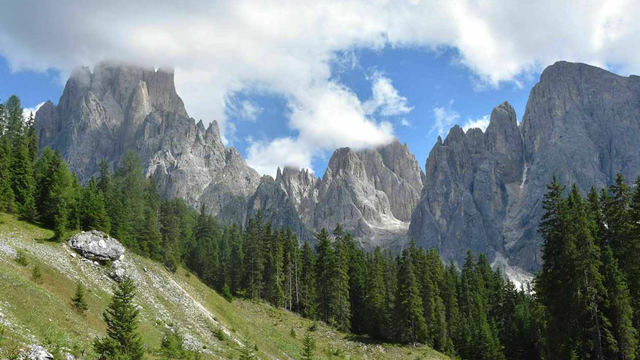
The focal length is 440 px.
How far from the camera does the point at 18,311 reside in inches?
899

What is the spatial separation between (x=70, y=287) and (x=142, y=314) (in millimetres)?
6812

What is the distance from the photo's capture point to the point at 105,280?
138ft

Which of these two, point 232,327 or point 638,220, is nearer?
point 638,220

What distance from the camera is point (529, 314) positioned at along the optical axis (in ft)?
260

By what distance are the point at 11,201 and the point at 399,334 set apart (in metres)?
58.3

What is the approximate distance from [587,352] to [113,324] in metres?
34.8

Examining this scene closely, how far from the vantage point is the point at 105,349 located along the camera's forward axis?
76.3ft

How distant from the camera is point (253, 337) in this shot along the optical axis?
5109 centimetres

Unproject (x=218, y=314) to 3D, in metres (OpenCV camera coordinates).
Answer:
(-12.26, 16.26, 53.26)

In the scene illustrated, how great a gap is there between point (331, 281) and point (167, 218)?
31.7m

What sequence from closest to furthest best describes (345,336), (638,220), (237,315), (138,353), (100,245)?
(138,353) < (638,220) < (100,245) < (237,315) < (345,336)

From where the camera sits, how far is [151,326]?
3815cm

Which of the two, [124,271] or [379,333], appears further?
[379,333]

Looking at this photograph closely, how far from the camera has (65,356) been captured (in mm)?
19216

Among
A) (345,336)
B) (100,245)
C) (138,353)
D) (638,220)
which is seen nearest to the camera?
(138,353)

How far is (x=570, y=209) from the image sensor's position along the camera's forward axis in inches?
1517

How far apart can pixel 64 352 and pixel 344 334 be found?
54693 millimetres

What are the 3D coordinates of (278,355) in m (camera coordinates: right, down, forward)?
(-4.50, 19.11, 47.91)

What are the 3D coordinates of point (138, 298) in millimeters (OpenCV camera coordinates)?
(-17636, 11469, 42703)

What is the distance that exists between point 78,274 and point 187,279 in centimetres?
2372

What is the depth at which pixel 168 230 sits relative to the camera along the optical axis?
77922mm

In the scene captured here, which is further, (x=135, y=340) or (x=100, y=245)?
(x=100, y=245)
